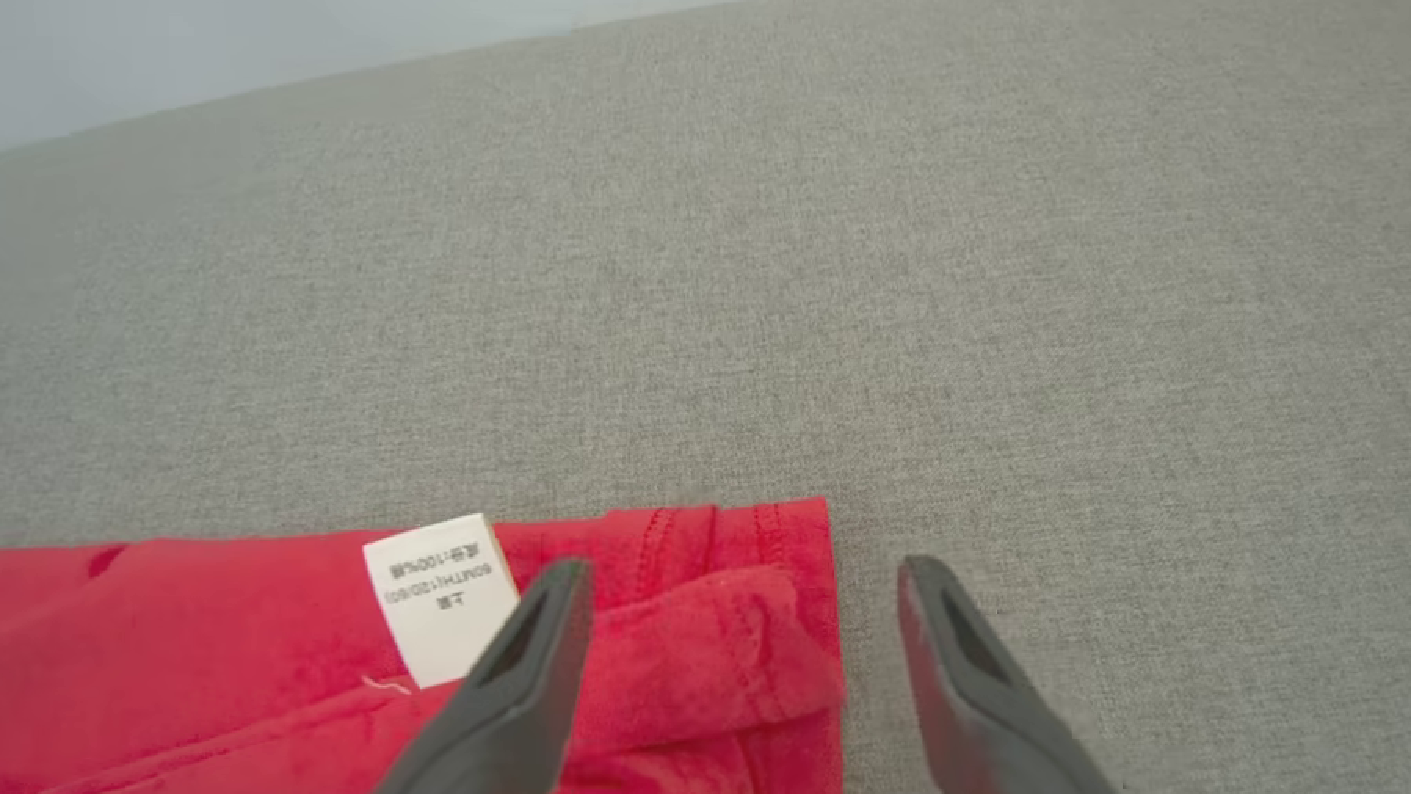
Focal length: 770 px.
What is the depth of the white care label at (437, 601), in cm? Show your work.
True size ≈ 2.5 cm
Endpoints: (387, 621), (509, 575)
Size in pixels = √((509 - 387)² + (621 - 575)²) = 130 px
Distance from the camera = focal length × true size / size in pixels = 770 × 2.5 / 130 = 14.8 cm
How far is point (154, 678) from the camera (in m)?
0.172
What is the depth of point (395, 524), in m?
0.200
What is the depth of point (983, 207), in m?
0.241
